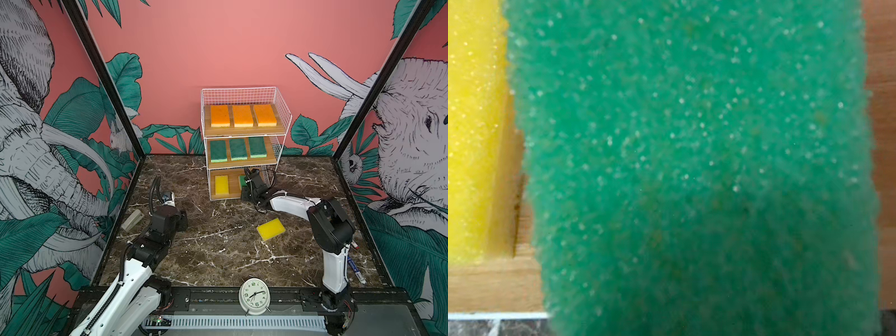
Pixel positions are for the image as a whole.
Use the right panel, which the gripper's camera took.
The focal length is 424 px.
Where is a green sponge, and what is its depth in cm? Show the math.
Pixel: (691, 153)
Edges: (533, 225), (875, 189)
Size in the image = √((875 − 533)² + (225 − 189)²) = 344 px
Actual size ≈ 6.2 cm
Distance = focal length × actual size ÷ size in the image = 424 × 6.2 ÷ 344 = 7.6 cm
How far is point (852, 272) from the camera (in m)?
0.074
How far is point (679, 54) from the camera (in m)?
0.075
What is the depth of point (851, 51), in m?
0.075
